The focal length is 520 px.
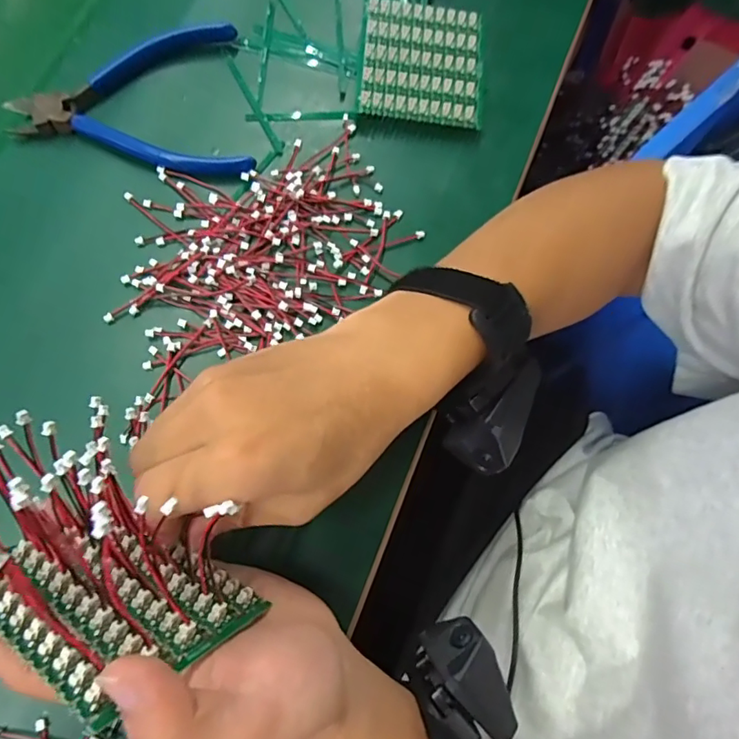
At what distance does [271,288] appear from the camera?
0.301m

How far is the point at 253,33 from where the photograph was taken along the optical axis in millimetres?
357

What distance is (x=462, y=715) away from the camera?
0.770 feet

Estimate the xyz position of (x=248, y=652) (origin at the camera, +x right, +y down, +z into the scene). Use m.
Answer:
(-0.044, 0.102, 0.178)

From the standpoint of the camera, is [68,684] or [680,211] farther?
[680,211]

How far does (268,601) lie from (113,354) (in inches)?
6.29

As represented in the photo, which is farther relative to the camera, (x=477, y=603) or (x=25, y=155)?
(x=477, y=603)

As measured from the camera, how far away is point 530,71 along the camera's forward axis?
0.384 metres

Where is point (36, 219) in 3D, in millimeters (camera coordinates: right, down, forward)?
(-196, -87, 298)

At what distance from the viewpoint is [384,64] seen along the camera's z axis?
1.144 feet

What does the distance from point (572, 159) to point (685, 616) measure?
1.728 ft

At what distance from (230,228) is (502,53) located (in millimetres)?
232

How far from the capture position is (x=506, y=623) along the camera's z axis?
351 mm

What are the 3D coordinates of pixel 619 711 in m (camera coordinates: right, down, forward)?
(0.142, 0.196, 0.292)

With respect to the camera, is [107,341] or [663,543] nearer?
[107,341]

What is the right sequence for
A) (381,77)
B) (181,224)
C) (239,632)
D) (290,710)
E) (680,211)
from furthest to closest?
(381,77) > (181,224) > (680,211) > (239,632) > (290,710)

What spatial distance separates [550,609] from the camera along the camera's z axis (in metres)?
0.357

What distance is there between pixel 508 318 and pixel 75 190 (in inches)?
10.26

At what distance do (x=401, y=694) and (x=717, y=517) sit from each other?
194mm

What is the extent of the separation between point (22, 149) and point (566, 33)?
38.2 centimetres

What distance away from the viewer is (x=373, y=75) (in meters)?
0.346

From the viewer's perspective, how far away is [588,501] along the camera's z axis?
353mm

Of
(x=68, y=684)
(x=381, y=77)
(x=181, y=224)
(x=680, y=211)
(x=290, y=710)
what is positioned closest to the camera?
(x=68, y=684)
